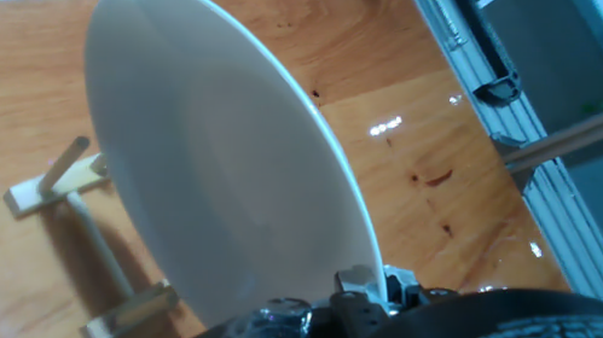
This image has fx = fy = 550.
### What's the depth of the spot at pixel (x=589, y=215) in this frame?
93cm.

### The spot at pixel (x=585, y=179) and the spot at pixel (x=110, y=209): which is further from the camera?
The spot at pixel (x=585, y=179).

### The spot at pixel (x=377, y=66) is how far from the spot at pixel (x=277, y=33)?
16cm.

